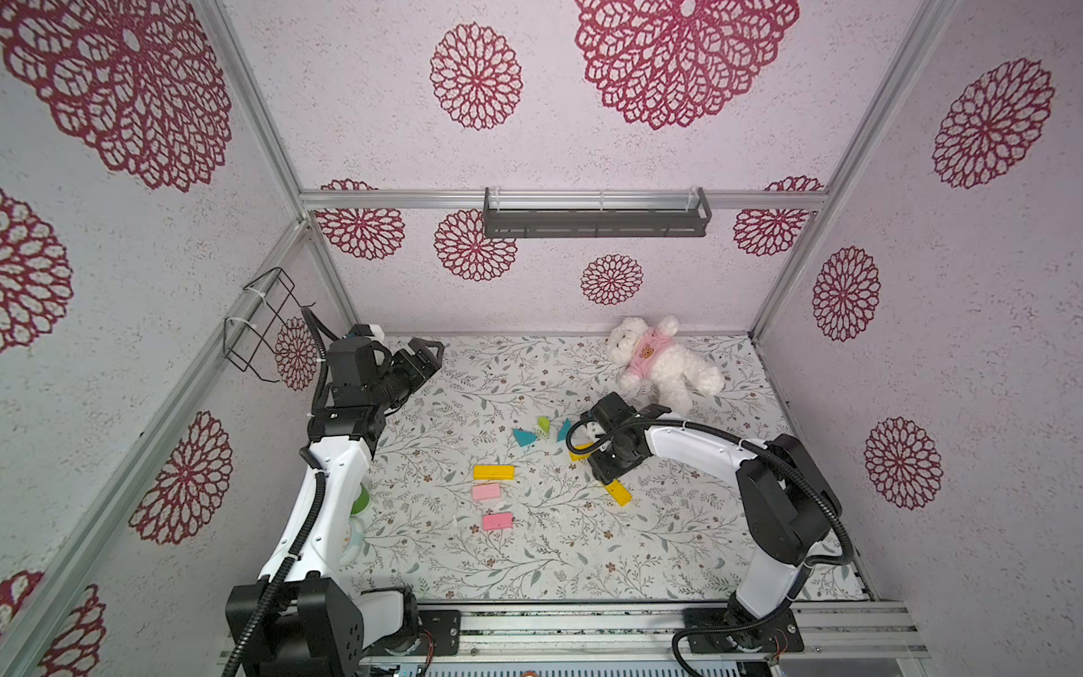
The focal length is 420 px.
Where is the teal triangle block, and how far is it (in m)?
(525, 438), 1.022 m
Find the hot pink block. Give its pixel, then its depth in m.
(505, 522), 0.880 m
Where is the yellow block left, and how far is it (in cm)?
(483, 472), 95.5 cm
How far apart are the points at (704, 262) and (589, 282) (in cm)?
30.5
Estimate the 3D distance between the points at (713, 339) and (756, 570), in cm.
76.8
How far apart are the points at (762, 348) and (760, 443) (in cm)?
85.2
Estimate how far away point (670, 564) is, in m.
0.835
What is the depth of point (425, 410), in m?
1.070
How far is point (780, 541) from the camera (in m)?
0.491
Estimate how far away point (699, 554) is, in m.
0.848
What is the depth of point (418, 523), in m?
0.889
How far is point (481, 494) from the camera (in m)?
0.921
